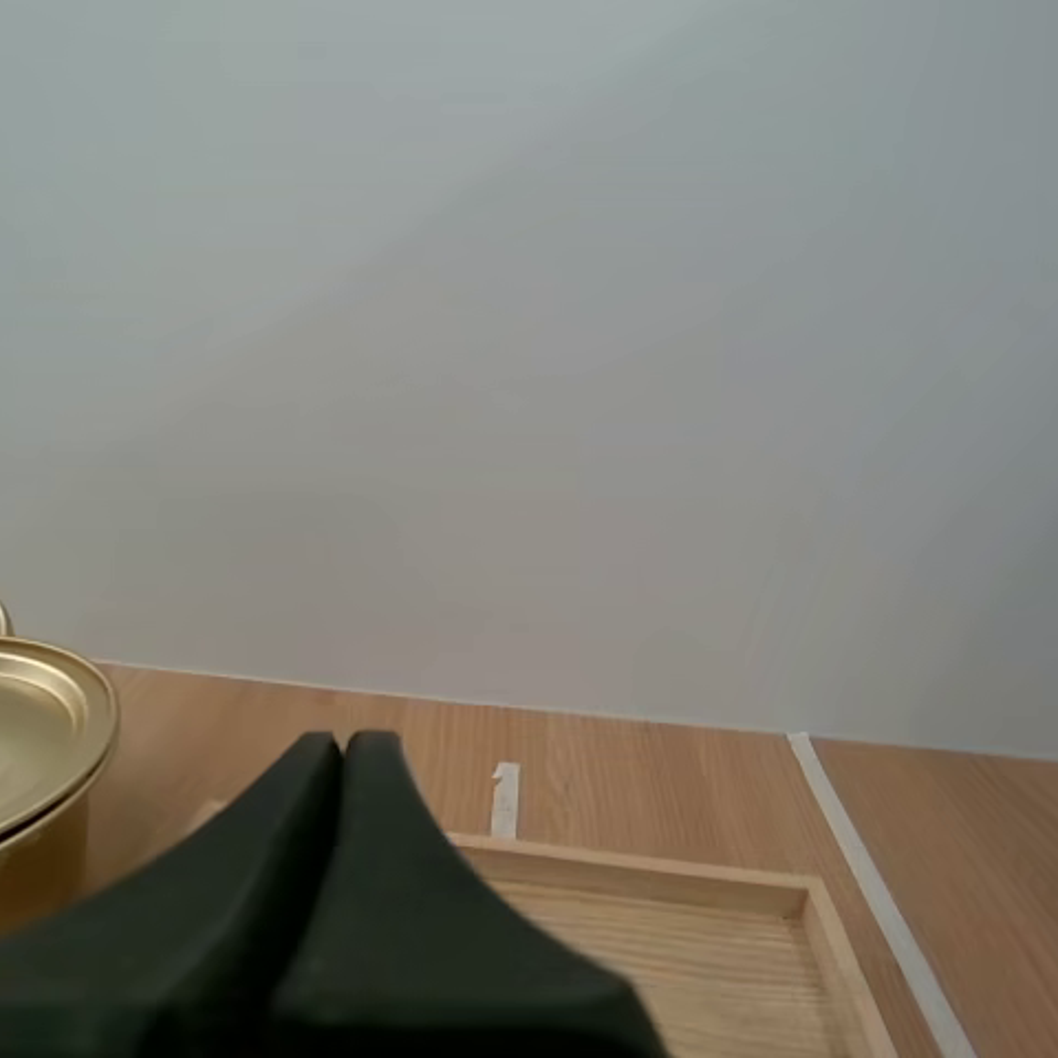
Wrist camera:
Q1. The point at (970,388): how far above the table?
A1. Approximately 203 mm

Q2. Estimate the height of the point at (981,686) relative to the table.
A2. Approximately 41 mm

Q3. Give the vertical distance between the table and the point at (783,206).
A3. Approximately 282 mm

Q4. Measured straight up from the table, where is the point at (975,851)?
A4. Approximately 0 mm

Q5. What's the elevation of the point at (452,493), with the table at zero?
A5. Approximately 128 mm

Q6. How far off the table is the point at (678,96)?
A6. Approximately 326 mm

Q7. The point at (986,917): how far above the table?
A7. Approximately 0 mm

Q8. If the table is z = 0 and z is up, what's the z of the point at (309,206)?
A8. Approximately 271 mm

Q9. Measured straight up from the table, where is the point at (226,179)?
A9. Approximately 282 mm

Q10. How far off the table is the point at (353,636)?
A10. Approximately 35 mm

